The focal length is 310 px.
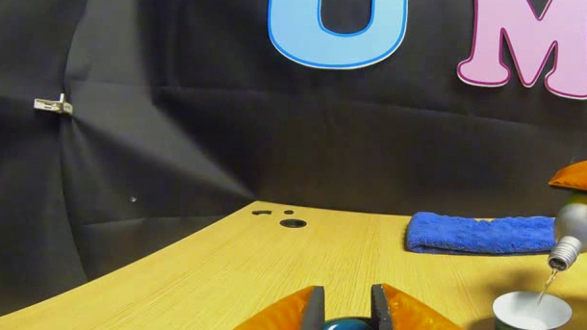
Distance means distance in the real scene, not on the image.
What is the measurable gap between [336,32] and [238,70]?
228 mm

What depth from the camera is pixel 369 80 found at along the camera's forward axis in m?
0.572

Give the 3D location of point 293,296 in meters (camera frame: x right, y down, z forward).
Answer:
(-0.003, 0.073, 0.137)

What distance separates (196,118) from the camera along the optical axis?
678mm

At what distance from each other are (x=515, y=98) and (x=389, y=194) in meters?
0.370

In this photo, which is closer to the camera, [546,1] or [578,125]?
[546,1]

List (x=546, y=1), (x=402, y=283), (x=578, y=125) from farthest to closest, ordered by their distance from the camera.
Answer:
(x=578, y=125), (x=546, y=1), (x=402, y=283)

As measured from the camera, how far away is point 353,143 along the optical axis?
62.7 cm

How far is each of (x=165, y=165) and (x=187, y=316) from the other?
487mm

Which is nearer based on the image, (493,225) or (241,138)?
(493,225)

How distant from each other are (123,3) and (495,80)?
0.848 meters

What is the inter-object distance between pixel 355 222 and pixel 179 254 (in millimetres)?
380

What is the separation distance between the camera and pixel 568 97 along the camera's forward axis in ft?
1.489

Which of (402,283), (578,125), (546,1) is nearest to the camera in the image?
(402,283)

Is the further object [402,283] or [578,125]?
[578,125]

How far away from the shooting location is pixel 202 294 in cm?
31.8

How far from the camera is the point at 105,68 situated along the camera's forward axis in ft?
1.795

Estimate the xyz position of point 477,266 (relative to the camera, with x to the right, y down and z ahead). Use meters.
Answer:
(0.278, 0.188, 0.391)

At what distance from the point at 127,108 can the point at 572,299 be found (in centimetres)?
88.4

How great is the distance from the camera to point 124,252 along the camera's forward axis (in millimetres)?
585

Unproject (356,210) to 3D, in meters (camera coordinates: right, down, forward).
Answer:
(0.143, 0.120, 0.686)

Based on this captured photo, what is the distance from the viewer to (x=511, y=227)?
491 mm

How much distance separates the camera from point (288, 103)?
2.067 ft
